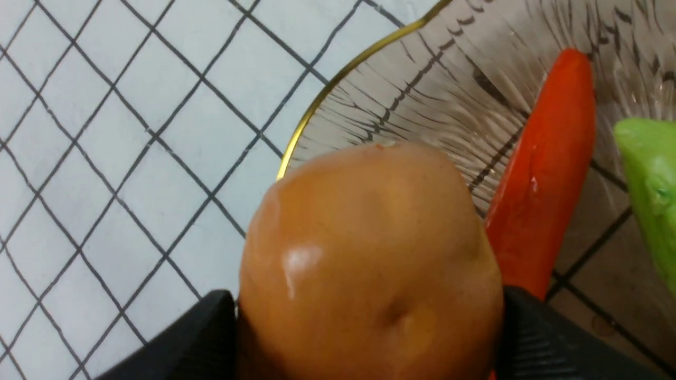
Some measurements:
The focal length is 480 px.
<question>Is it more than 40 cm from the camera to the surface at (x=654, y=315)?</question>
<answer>no</answer>
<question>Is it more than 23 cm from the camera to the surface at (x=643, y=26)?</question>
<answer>no</answer>
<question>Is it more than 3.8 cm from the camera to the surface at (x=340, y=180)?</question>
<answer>yes</answer>
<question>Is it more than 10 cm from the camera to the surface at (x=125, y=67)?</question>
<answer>yes</answer>
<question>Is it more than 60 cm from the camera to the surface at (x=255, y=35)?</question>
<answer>no</answer>
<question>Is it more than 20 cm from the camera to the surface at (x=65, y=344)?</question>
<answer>yes</answer>
